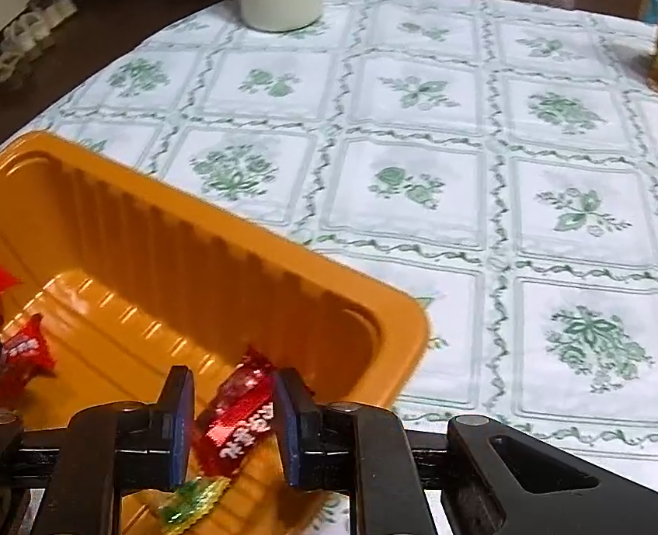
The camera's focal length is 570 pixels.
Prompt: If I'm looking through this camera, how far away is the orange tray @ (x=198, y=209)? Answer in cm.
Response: Around 21.5 cm

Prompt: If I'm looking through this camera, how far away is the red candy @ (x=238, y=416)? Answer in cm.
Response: Around 21.3 cm

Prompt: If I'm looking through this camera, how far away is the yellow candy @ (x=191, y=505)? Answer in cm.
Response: Around 19.5 cm

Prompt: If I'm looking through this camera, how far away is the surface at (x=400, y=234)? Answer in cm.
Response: Around 29.0 cm

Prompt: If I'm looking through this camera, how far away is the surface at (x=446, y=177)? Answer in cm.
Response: Around 31.5 cm

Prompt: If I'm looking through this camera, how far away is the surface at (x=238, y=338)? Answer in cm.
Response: Around 23.2 cm

